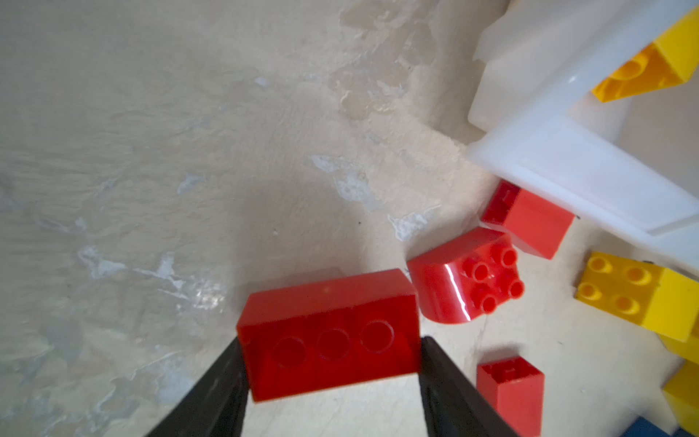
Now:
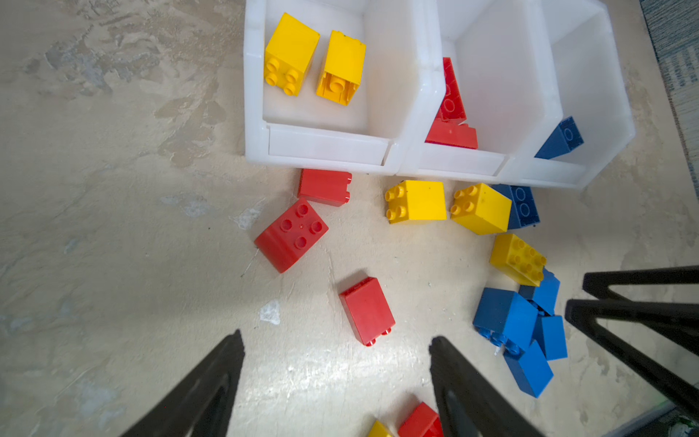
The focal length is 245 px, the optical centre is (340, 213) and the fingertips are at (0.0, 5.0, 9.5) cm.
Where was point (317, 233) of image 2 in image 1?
[512, 297]
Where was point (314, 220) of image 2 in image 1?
[515, 278]
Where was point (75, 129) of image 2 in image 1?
[228, 1]
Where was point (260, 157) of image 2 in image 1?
[498, 161]
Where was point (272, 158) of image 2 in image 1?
[515, 169]
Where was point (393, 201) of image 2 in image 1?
[610, 279]
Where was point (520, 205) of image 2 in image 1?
out of view
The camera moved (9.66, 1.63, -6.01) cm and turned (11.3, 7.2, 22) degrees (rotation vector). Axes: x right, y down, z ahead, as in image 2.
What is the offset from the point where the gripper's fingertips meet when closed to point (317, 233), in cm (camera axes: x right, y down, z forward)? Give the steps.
Same point in image 1: (512, 297)
Lens distortion: small
Corrected for the turn = (512, 297) rotated by (-11.3, -7.2, -22) degrees = (505, 278)
Parallax in x = 505 - 317 = 188 px
Pixels from centre = 505 - 340 = 165 px
Depth = (focal length * move right - pixels from centre * move ahead) / parallax = (245 * 9.66 - 165 * (-6.01)) / 188 = (2366.7 - (-991.65)) / 188 = 3358.35 / 188 = 17.9 cm
Right of the camera = (x - centre x) * depth / focal length = (317 - 340) * 17.9 / 245 = -1.7 cm
Down from the camera = (y - centre y) * depth / focal length = (233 - 213) * 17.9 / 245 = 1.5 cm
Offset = (right, down, depth) - fingertips = (-1.7, 1.5, 17.9) - (0.0, 5.0, 9.5) = (-1.7, -3.5, 8.4) cm
Between the fingers? no
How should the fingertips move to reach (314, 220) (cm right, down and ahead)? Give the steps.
Same point in image 1: (515, 278)
Lens distortion: small
Corrected for the turn = (515, 278) rotated by (-11.3, -7.2, -22) degrees = (499, 260)
Parallax in x = 499 - 314 = 185 px
Pixels from centre = 499 - 340 = 159 px
Depth = (focal length * move right - pixels from centre * move ahead) / parallax = (245 * 9.66 - 159 * (-6.01)) / 185 = (2366.7 - (-955.59)) / 185 = 3322.29 / 185 = 18.0 cm
Right of the camera = (x - centre x) * depth / focal length = (314 - 340) * 18.0 / 245 = -1.9 cm
Down from the camera = (y - centre y) * depth / focal length = (220 - 213) * 18.0 / 245 = 0.5 cm
Offset = (right, down, depth) - fingertips = (-1.9, 0.5, 18.0) - (0.0, 5.0, 9.5) = (-1.9, -4.5, 8.5) cm
Between the fingers? no
